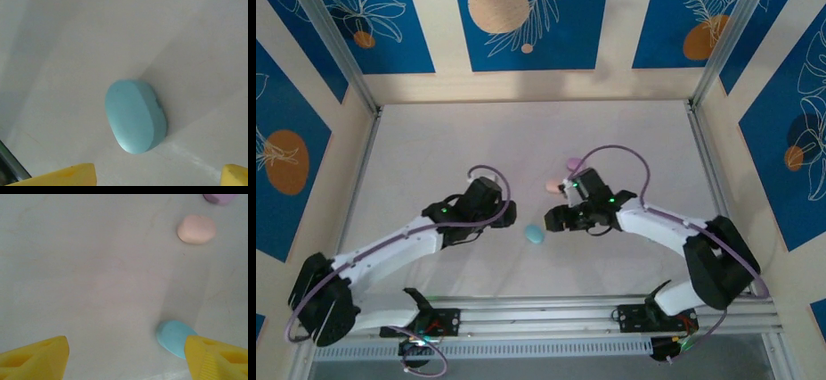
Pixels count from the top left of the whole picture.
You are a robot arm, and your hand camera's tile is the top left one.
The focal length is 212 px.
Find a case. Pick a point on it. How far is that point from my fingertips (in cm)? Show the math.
Where the fingertips would meet: pixel (158, 174), depth ≈ 9.4 cm
Case: pixel (135, 123), depth ≈ 15.8 cm
Forward = object depth − fingertip depth = 15.8 − 9.4 = 6.4 cm
Right of the fingertips ≈ -1.6 cm
Down from the fingertips ≈ -1.5 cm
Straight-line distance = √(forward² + right² + down²) = √(6.4² + (-1.6)² + (-1.5)²) = 6.8 cm
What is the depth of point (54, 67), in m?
0.25
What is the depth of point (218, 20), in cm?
14.3
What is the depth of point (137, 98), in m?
0.16
